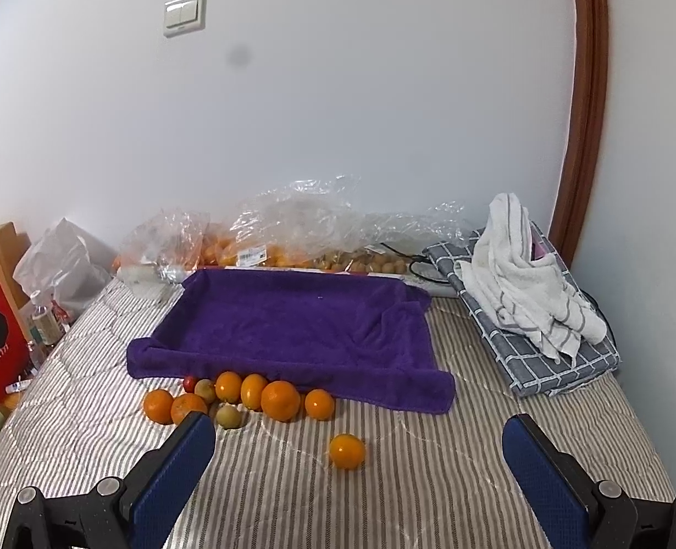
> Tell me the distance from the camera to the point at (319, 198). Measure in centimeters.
about 59.8 cm
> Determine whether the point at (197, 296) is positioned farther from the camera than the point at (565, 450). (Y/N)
Y
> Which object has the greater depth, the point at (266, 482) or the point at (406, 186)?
the point at (406, 186)
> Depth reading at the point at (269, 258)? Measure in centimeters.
about 59.1 cm
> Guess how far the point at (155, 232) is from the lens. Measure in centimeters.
about 58.9 cm
